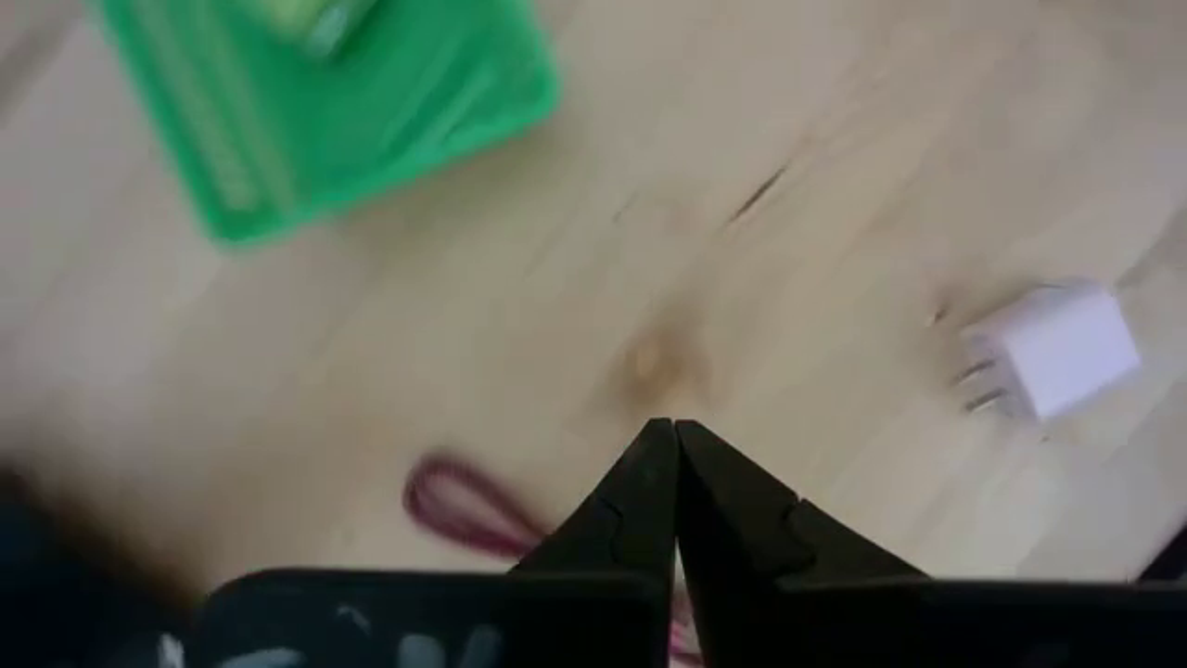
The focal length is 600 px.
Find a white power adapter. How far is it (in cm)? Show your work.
Position in the image: (1052, 351)
Opposite edges: (1016, 303), (1069, 409)
Span in pixels = √((1069 - 1016)² + (409 - 303)²) = 119 px
Actual span ≈ 4.3 cm
Depth = focal length · actual span / span in pixels = 600 · 4.3 / 119 = 21.7 cm
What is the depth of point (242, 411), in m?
0.23
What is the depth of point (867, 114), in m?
0.23
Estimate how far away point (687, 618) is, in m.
0.24
